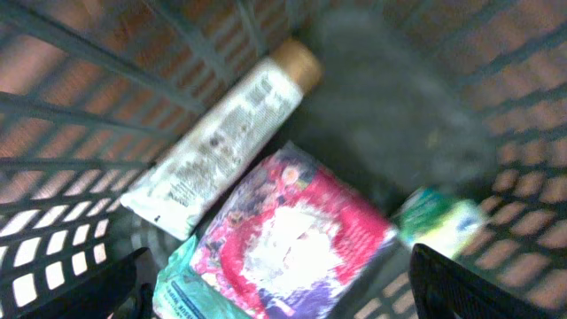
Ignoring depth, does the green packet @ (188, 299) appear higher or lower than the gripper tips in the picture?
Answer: Lower.
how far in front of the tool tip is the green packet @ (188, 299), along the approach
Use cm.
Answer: 10.3 cm.
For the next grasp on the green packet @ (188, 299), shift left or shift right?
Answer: Left.
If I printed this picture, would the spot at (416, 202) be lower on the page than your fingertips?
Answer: No.
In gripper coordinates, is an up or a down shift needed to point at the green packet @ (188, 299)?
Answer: Down.
